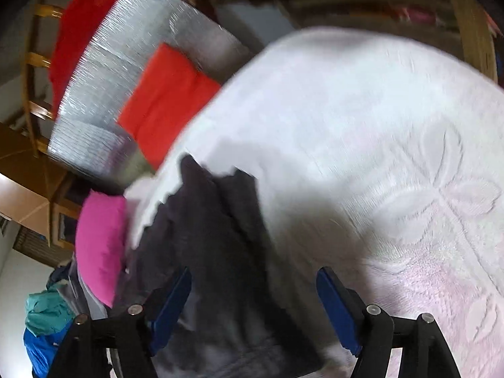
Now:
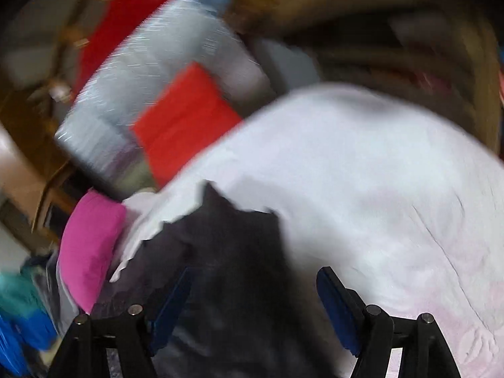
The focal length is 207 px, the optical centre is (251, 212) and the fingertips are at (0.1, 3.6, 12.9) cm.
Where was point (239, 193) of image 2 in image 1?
[217, 159]
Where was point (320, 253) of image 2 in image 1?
[295, 207]
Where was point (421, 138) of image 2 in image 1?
[402, 68]
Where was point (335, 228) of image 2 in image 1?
[311, 177]
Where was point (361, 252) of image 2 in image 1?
[341, 202]
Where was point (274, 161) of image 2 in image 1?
[249, 119]
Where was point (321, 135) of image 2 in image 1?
[290, 82]
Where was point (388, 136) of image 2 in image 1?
[363, 69]
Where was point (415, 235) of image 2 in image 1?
[403, 175]
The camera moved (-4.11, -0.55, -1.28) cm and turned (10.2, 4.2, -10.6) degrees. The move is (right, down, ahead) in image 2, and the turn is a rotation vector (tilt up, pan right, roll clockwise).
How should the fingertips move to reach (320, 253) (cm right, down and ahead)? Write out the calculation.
Same point in image 1: (295, 207)
Lens distortion: small
With the camera's turn undone = (295, 207) rotated by (-10.2, -4.2, 10.6) degrees = (277, 251)
Disparity in x = 277 - 320 = -43 px
Pixels from centre = 277 - 251 = 26 px
Depth = (focal length × move right - pixels from centre × move ahead) / disparity = (207 × (-4.11) - 26 × (-1.28)) / (-43) = (-850.77 - (-33.28)) / (-43) = -817.49 / (-43) = 19.0 cm
Right of the camera ≈ 6.6 cm
Down from the camera ≈ 4.0 cm
Offset = (right, down, depth) - fingertips = (6.6, 4.0, 19.0) - (0.1, 3.6, 12.9) = (6.5, 0.4, 6.1) cm
If I closed now, would that point be between the fingertips? no
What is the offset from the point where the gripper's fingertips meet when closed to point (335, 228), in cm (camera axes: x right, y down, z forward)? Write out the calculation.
Same point in image 1: (311, 177)
Lens distortion: small
With the camera's turn undone = (311, 177) rotated by (-10.2, -4.2, 10.6) degrees = (296, 224)
Disparity in x = 296 - 335 = -39 px
Pixels from centre = 296 - 251 = 45 px
Depth = (focal length × move right - pixels from centre × move ahead) / disparity = (207 × (-4.11) - 45 × (-1.28)) / (-39) = (-850.77 - (-57.6)) / (-39) = -793.17 / (-39) = 20.3 cm
Right of the camera ≈ 8.7 cm
Down from the camera ≈ 1.7 cm
Offset = (right, down, depth) - fingertips = (8.7, 1.7, 20.3) - (0.1, 3.6, 12.9) = (8.6, -1.9, 7.4) cm
If I closed now, would that point be between the fingertips? no
